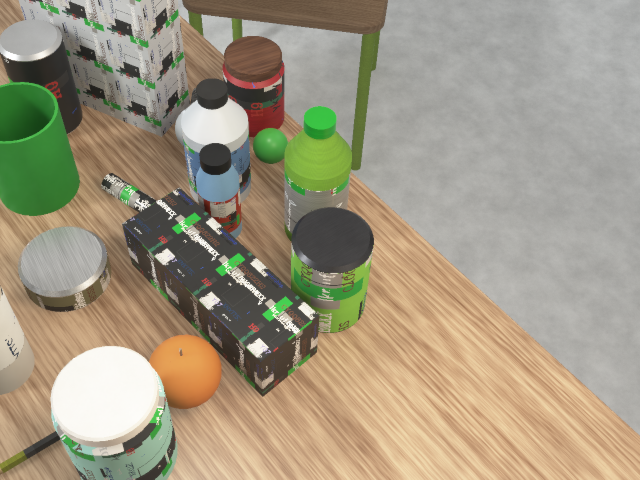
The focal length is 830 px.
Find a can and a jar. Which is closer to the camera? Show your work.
Can: pixel (42, 64), depth ≈ 85.8 cm
Jar: pixel (114, 416), depth ≈ 61.0 cm
Compare the depths: 61.0 < 85.8
Closer to the camera: jar
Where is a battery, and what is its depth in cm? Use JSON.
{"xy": [126, 192], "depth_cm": 87.6}
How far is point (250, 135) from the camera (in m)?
0.95
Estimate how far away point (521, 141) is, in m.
2.18
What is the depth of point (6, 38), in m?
0.86
